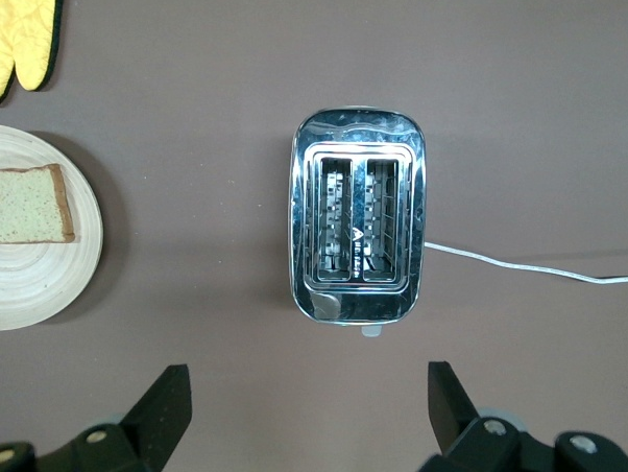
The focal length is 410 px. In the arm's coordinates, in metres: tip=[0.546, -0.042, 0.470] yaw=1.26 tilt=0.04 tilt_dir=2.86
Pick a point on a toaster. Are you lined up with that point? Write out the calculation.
Toaster: at (357, 231)
Where the gripper would land: (325, 251)
Gap right in the picture ~ 0.037 m
Gap up in the picture ~ 0.026 m
Picture right, in the arm's axes = (cos(yaw), sin(yaw)) = (cos(1.26), sin(1.26)) = (0.306, 0.952)
Picture up, in the arm's axes = (-sin(yaw), cos(yaw)) = (-0.952, 0.306)
Move = gap right * picture right + gap up * picture up = 0.037 * (0.306, 0.952) + 0.026 * (-0.952, 0.306) = (-0.013, 0.043) m
New position = tip + move = (0.546, -0.042) + (-0.013, 0.043) = (0.533, 0.001) m
Distance to move = sqrt((-0.013)**2 + 0.043**2) = 0.045 m
Lined up (within 0.02 m)? 0.045 >= 0.02, so no
